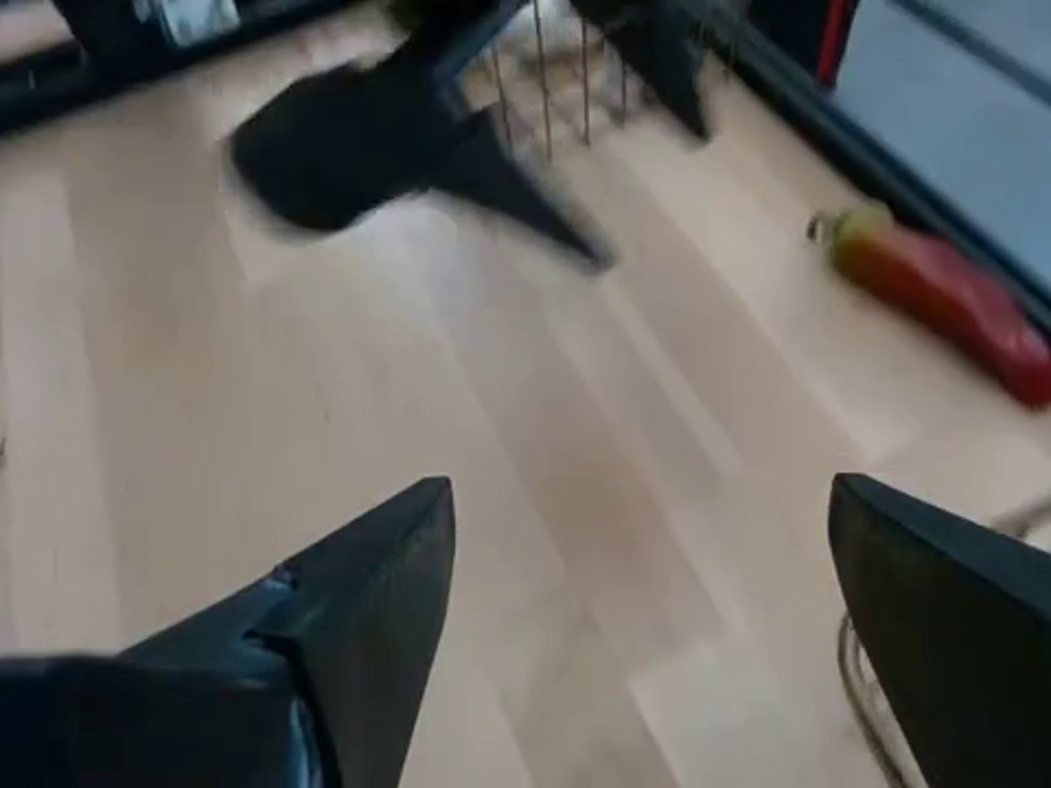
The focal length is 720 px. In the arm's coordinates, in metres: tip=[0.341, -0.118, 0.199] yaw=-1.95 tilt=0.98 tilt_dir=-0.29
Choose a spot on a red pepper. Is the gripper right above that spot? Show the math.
Red pepper: at (892, 261)
Going straight down, the gripper lands at: (657, 738)
Error right in the picture ~ 0.124 m
Error up in the picture ~ 0.201 m
Picture right, in the arm's axes = (cos(yaw), sin(yaw)) = (cos(-1.95), sin(-1.95)) = (-0.370, -0.929)
Picture up, in the arm's axes = (-sin(yaw), cos(yaw)) = (0.929, -0.370)
Move = error right * picture right + error up * picture up = 0.124 * (-0.370, -0.929) + 0.201 * (0.929, -0.370) = (0.141, -0.190) m
Target = tip + move = (0.341, -0.118) + (0.141, -0.190) = (0.482, -0.308) m
Distance to move = sqrt(0.141**2 + (-0.190)**2) = 0.237 m
Lined up (within 0.02 m)? 0.237 >= 0.02, so no
